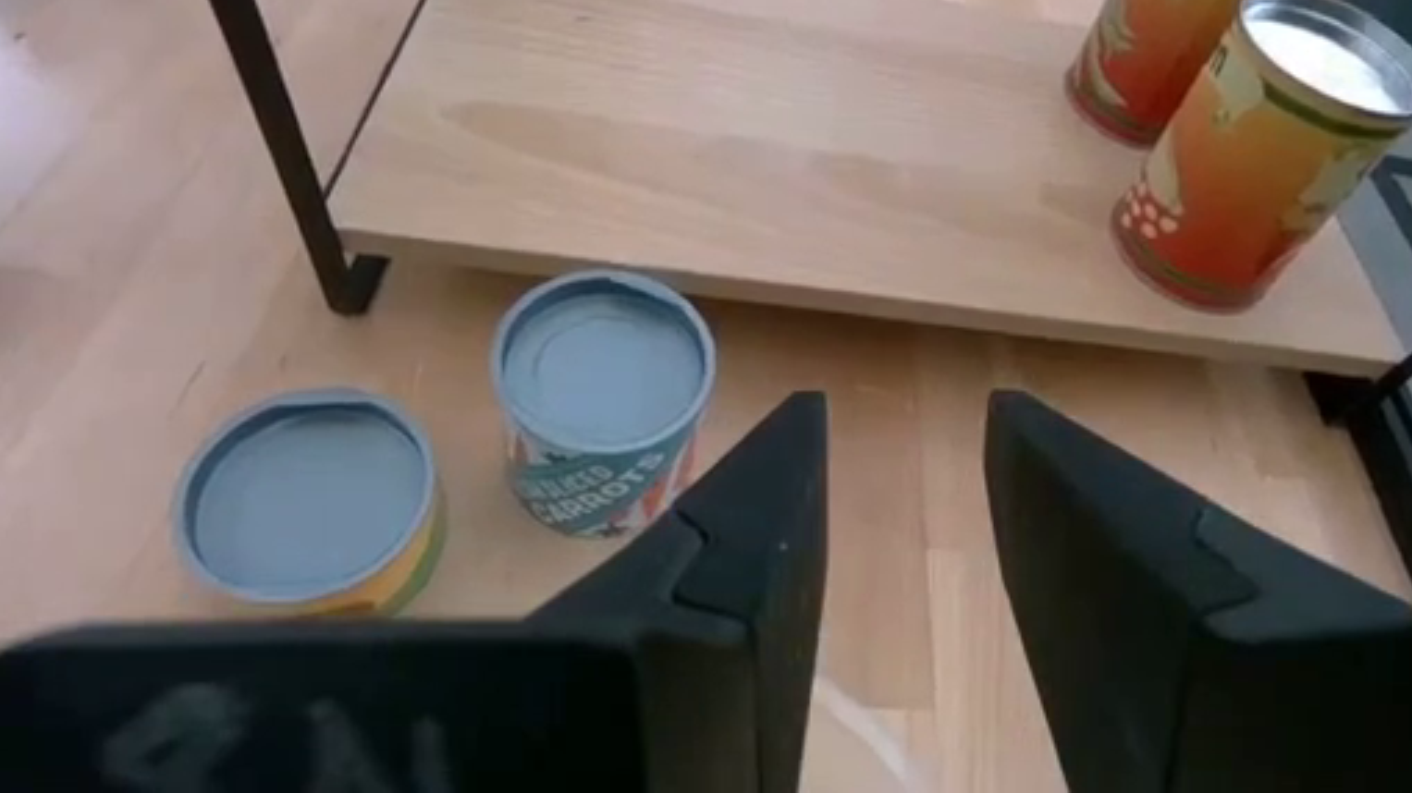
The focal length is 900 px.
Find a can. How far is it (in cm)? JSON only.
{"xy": [1316, 87], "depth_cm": 27.7}
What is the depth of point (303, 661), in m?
0.03
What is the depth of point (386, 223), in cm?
29.1
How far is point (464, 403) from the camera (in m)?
0.31
